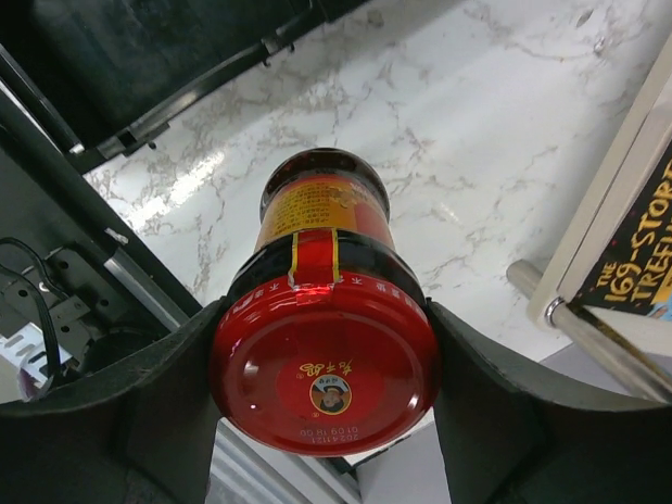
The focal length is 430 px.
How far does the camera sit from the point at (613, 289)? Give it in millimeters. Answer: ~297 millimeters
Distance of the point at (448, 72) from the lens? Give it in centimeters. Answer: ~30.2 centimeters
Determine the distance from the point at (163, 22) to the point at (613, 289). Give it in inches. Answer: ~13.7 inches
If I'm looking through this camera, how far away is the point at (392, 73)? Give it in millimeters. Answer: ~297 millimeters
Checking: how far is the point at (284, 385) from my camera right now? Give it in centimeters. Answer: ~11.6 centimeters
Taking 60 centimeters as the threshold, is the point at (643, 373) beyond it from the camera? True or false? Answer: False
